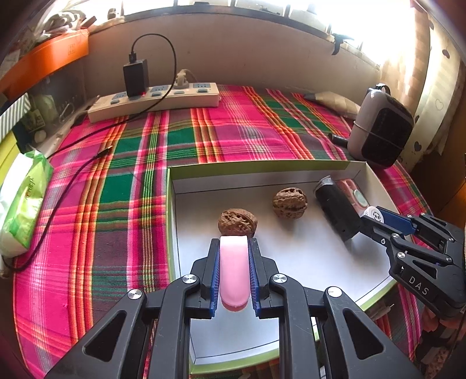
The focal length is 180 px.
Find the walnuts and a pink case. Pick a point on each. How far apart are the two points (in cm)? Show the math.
Walnuts: at (237, 223), depth ≈ 12.9 cm
Pink case: at (234, 271), depth ≈ 9.8 cm
Offset across the image ≈ 2.4 cm
Depth offset = 12.9 - 9.8 = 3.1 cm
Distance = sqrt(offset across the image^2 + depth offset^2) = sqrt(2.4^2 + 3.1^2) = 3.9 cm
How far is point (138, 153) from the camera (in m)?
0.20
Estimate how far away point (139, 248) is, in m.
0.13
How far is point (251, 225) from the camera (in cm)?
13.2
